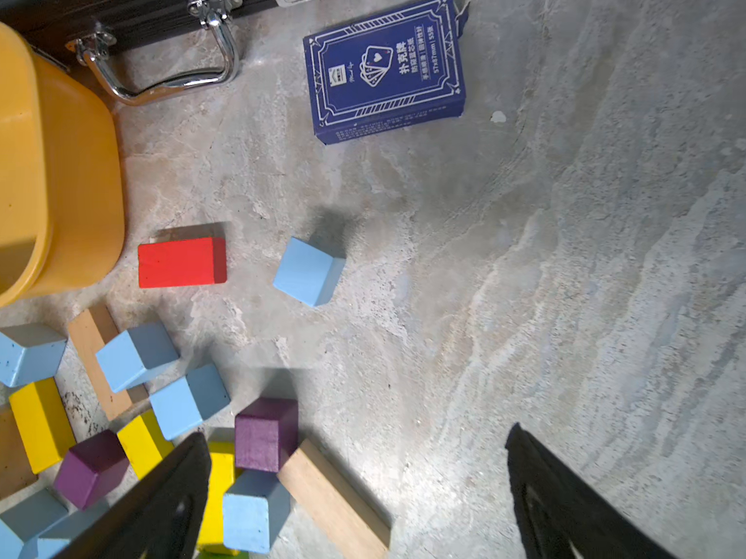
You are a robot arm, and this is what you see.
To bring the yellow tub at (x=0, y=219) to the blue cube at (x=308, y=270), should the robot move it toward the left or the right side of the image? Answer in JSON. -> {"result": "right"}
Which lateral side of the matte light sky-blue cube block at (x=139, y=353), as seen in the photo, are the fingertips on? Answer in JSON. -> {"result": "right"}
Would the gripper fingertips overshoot the matte light sky-blue cube block at (x=139, y=353) given a forward move of 70 mm? Answer in JSON. -> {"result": false}
In image coordinates, must the yellow tub at (x=0, y=219) move up or down to reach the matte light sky-blue cube block at (x=139, y=353)? Answer in JSON. -> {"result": "down"}
